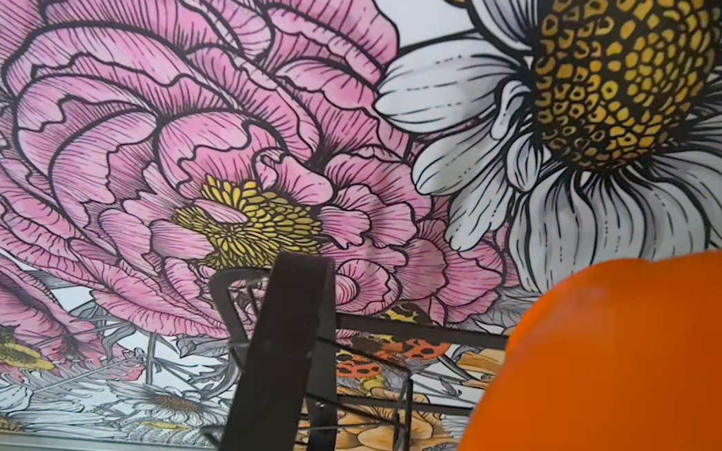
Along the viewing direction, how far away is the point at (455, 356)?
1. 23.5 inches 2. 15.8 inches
2
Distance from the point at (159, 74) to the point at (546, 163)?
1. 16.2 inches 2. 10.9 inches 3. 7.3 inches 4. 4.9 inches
3
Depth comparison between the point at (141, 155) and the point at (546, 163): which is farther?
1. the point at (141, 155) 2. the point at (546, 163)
1
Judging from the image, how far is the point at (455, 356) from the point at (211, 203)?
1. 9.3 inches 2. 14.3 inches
1
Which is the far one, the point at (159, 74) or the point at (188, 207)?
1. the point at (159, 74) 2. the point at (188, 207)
2
